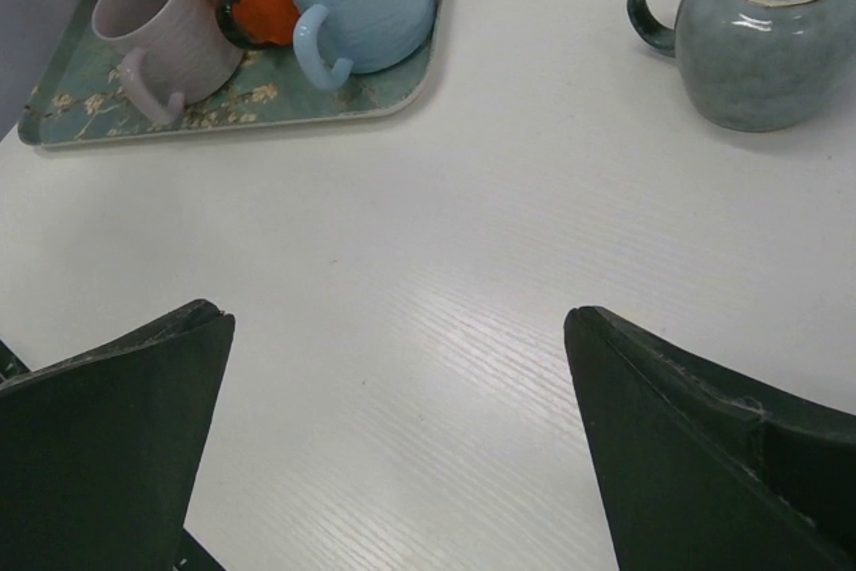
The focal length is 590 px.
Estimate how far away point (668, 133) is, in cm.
36.6
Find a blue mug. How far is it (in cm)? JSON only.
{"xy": [373, 11], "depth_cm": 41.7}
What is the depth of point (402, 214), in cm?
40.7
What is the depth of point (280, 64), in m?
0.510
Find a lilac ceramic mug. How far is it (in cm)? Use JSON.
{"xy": [164, 29], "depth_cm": 46.1}
